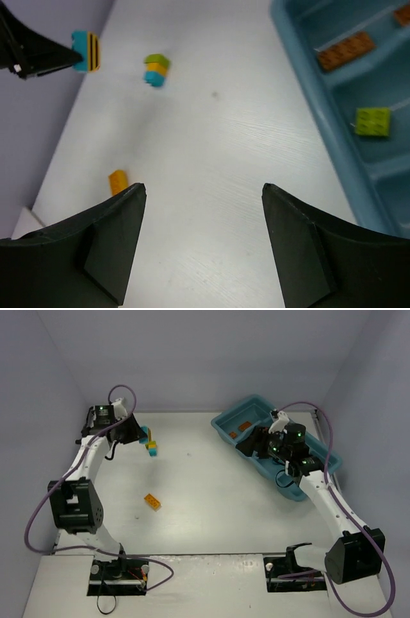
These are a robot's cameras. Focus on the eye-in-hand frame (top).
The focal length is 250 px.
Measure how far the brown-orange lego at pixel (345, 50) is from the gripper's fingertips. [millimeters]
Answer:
~316mm.
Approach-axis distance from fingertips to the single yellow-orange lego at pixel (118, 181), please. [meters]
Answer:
~0.213m.
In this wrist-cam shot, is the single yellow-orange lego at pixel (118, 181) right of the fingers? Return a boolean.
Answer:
False
